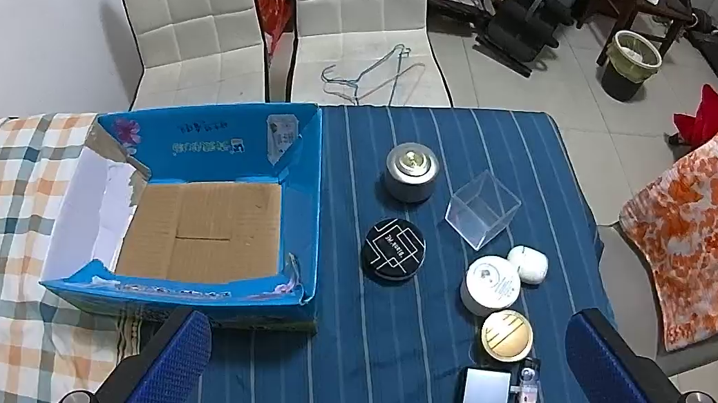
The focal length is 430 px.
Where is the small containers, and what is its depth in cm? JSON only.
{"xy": [492, 285], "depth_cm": 47.3}
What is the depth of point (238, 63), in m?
1.152
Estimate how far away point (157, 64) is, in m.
1.213
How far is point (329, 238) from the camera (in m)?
0.521
